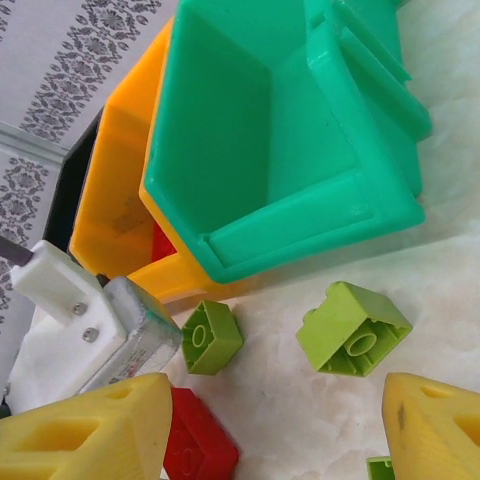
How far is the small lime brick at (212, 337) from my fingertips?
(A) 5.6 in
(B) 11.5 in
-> A
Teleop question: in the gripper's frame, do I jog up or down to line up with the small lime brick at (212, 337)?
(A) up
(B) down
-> B
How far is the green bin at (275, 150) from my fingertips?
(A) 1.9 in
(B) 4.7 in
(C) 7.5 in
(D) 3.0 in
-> C
